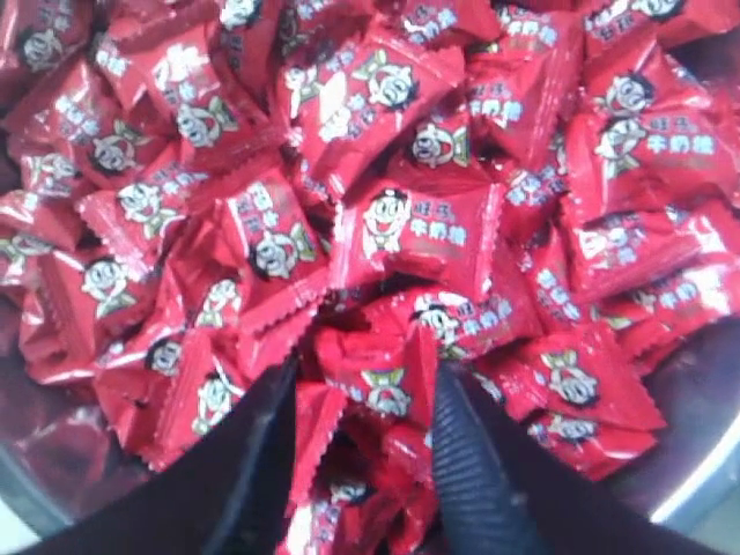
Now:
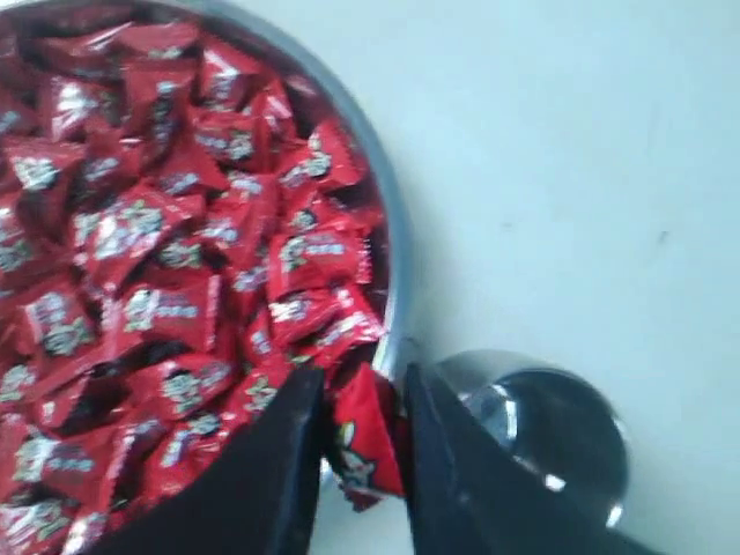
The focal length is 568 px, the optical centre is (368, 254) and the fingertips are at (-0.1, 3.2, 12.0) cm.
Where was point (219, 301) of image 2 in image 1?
[498, 222]
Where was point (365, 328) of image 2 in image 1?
out of view
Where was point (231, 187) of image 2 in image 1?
[509, 34]
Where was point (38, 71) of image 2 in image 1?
out of view
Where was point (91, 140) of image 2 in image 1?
out of view
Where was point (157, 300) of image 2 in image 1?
[409, 211]
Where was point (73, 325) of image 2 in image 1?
[290, 235]
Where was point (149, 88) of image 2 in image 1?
out of view
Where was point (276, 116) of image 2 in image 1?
out of view
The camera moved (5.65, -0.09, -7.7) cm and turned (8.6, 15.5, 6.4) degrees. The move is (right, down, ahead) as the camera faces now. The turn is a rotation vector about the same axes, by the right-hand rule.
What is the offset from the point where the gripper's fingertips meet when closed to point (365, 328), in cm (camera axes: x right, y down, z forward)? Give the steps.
Same point in image 1: out of view, so can't triangulate
Depth ≈ 22.9 cm
Right of the camera = (x − centre x) × depth / focal length = (365 − 368) × 22.9 / 568 = -0.1 cm
Down from the camera = (y − centre y) × depth / focal length = (328 − 254) × 22.9 / 568 = 3.0 cm
From the fingertips = (right, down, depth) − fingertips = (-0.1, 3.0, 22.9) − (-0.1, 3.2, 12.0) = (0.0, -0.2, 10.9) cm
Between the fingers? no
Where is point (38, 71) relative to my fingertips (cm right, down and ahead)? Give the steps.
Same point in image 1: out of view, so can't triangulate
Depth ≈ 23.2 cm
Right of the camera ≈ -13.3 cm
Down from the camera ≈ -7.4 cm
From the fingertips = (right, down, depth) − fingertips = (-13.3, -7.4, 23.2) − (-0.1, 3.2, 12.0) = (-13.2, -10.6, 11.2) cm
Between the fingers? no
